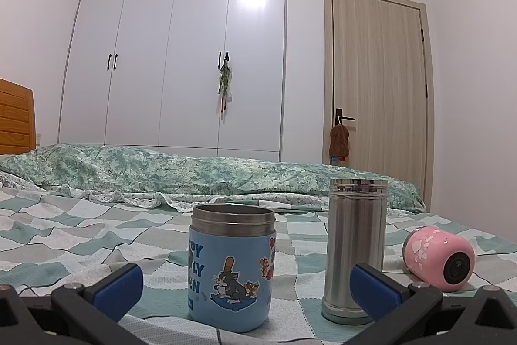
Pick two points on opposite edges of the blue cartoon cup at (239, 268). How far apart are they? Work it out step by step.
Real span ≈ 7.7 cm
Endpoints: (188, 265), (273, 270)
Apparent span = √((273 - 188)² + (270 - 265)²) = 85 px
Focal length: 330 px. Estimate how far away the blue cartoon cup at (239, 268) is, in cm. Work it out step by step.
Depth = focal length · real span / apparent span = 330 · 7.7 / 85 = 29.9 cm
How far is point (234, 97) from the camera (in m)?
2.23
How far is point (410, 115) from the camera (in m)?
2.25
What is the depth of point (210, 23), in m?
2.19
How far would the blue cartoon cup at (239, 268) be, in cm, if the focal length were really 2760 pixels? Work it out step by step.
Depth = focal length · real span / apparent span = 2760 · 7.7 / 85 = 250.0 cm
